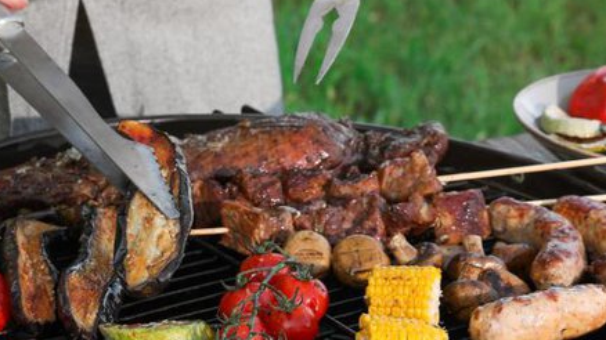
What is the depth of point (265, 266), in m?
2.568
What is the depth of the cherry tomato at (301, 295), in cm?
250.0
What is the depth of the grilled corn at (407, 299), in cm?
243.8
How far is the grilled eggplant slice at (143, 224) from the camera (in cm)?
256.4
